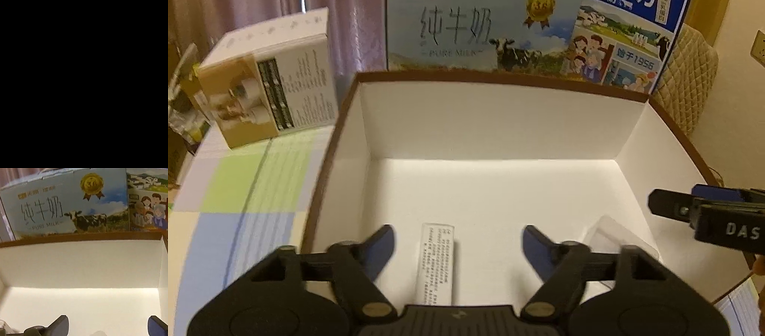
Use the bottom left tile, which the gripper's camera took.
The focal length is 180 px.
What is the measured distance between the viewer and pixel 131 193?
412 mm

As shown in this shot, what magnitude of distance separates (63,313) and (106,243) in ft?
0.47

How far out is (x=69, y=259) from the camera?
306 mm

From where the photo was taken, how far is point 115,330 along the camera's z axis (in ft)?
0.83

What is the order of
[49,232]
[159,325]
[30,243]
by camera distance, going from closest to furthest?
[159,325] < [30,243] < [49,232]

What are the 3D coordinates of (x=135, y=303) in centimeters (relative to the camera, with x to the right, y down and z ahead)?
(8.7, 8.8, 28.8)

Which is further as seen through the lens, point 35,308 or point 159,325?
point 35,308

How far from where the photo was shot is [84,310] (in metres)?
0.30

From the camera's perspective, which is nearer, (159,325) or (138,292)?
(159,325)

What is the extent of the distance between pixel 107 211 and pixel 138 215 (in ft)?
0.32

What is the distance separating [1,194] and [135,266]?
1.045 ft

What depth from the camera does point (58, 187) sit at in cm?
35.4

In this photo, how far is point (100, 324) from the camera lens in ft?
0.88

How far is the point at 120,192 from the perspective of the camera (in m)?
0.36

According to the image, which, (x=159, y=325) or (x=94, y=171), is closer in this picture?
(x=159, y=325)

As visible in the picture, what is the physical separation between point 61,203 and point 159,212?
0.739 feet

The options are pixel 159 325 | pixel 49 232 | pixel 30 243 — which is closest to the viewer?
pixel 159 325

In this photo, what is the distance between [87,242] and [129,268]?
0.08 m

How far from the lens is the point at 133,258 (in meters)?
0.28

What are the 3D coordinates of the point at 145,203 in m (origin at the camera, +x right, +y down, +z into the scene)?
(0.143, -0.120, 0.404)

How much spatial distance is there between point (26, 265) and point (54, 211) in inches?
5.14

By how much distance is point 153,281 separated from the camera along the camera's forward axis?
295mm

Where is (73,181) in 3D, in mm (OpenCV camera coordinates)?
(-24, -143, 349)
